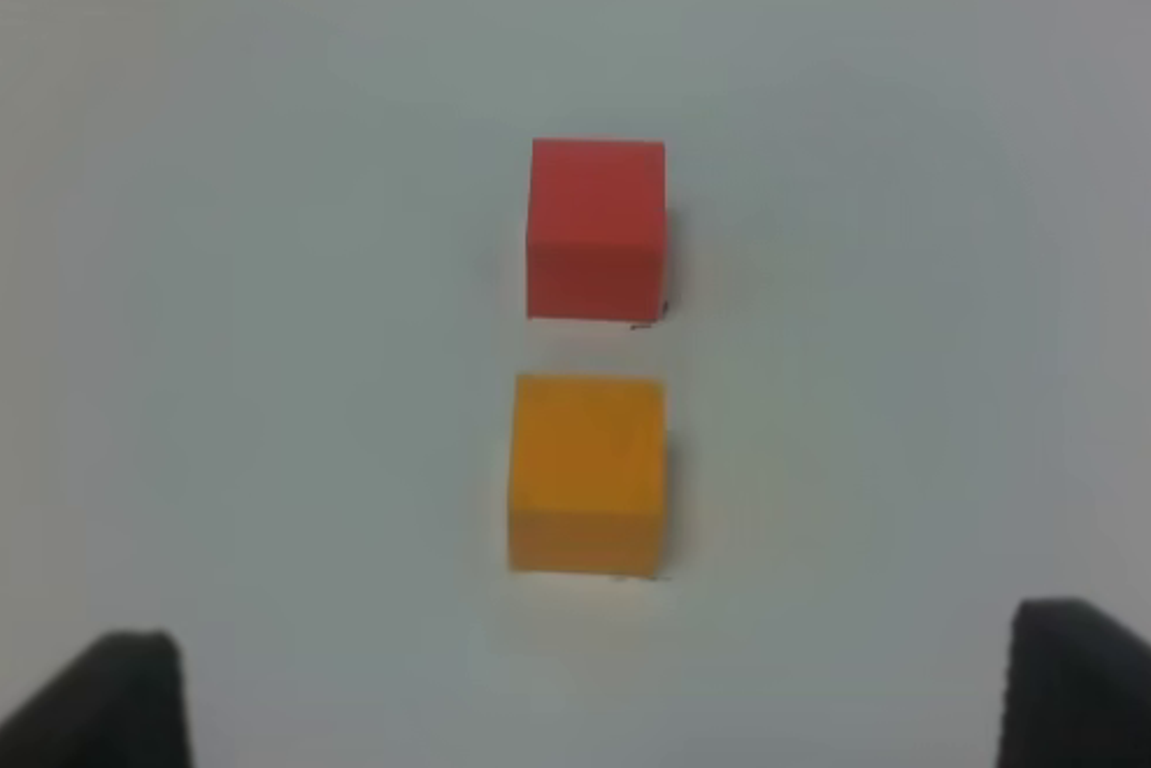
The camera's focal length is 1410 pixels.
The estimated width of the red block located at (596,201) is 4 cm.
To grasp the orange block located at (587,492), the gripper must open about 4 cm.
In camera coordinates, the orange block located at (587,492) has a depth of 36 cm.
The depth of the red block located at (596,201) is 42 cm.
